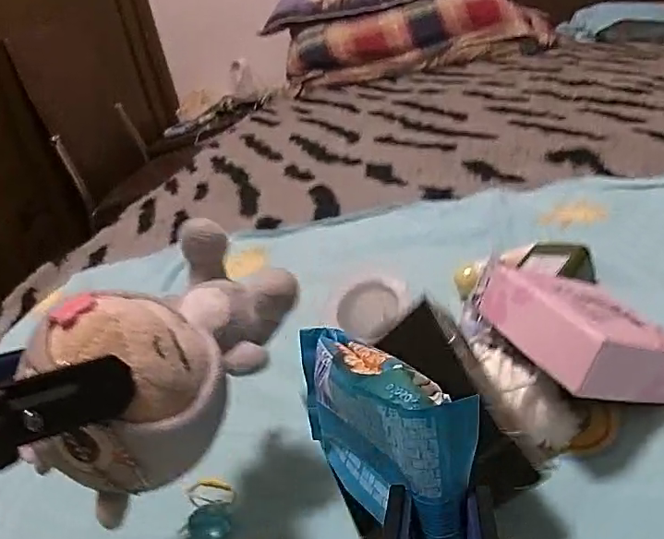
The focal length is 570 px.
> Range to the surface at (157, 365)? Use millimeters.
177 mm.
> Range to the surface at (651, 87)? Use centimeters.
76.2 cm.
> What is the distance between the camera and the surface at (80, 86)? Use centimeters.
157.1 cm.
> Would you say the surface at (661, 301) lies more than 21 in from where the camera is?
Nope.
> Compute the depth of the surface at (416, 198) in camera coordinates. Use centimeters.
54.3 cm.
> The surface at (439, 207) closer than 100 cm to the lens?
Yep.
